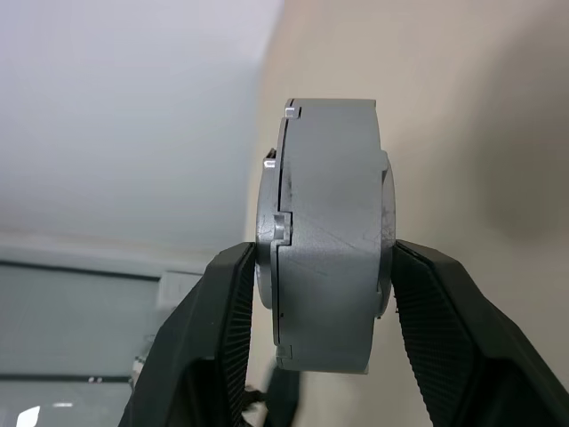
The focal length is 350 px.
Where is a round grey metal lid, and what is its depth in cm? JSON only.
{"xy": [326, 205], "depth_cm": 9.1}
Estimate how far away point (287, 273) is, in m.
0.091
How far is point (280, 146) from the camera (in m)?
0.103
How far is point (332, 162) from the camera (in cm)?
9.7
